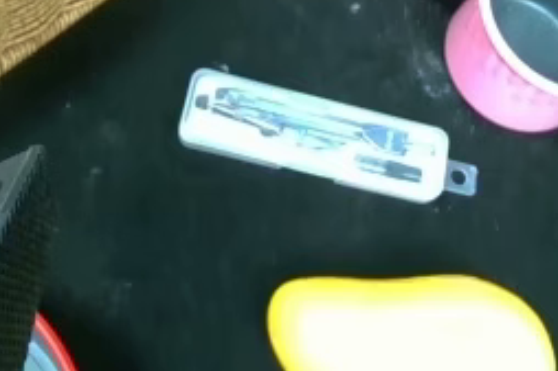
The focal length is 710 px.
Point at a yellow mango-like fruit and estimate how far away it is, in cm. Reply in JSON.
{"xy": [420, 347], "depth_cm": 27.5}
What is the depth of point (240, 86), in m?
0.331
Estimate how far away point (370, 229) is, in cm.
33.2
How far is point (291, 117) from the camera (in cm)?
33.0
